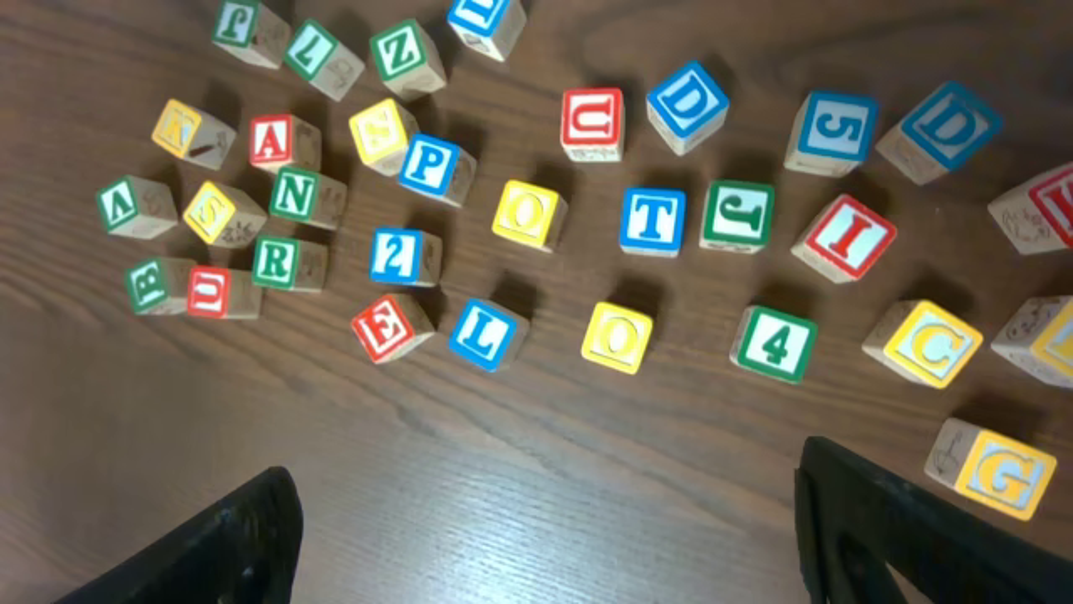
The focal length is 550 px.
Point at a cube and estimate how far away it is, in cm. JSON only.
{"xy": [688, 99], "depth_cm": 27.0}
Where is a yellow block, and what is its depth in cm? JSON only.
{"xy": [621, 328], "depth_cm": 27.4}
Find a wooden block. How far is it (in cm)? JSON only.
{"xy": [847, 237], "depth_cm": 25.1}
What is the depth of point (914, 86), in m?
0.273
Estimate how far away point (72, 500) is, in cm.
39.4
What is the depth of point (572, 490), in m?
0.307
